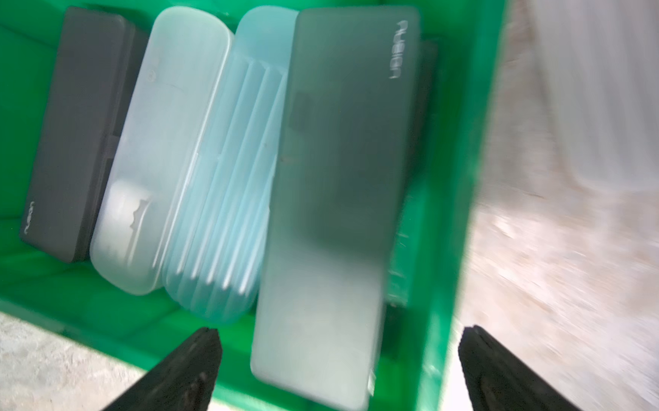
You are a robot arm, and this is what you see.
smoky grey pencil case position in the image: (339, 188)
pixel (532, 199) depth (from camera): 169 mm
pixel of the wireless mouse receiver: wireless mouse receiver not found
